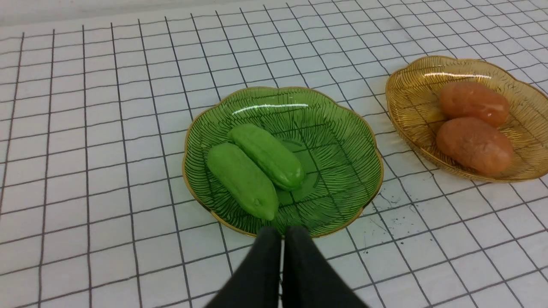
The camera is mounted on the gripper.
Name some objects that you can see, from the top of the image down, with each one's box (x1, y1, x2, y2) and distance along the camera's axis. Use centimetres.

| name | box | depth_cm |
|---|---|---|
| amber glass plate | [386, 56, 548, 182] | 61.3 |
| brown potato | [440, 82, 510, 127] | 55.4 |
| green plate | [183, 87, 383, 237] | 53.9 |
| brown potato | [436, 117, 513, 176] | 49.8 |
| green cucumber | [228, 124, 305, 191] | 46.1 |
| green cucumber | [207, 143, 279, 221] | 43.9 |

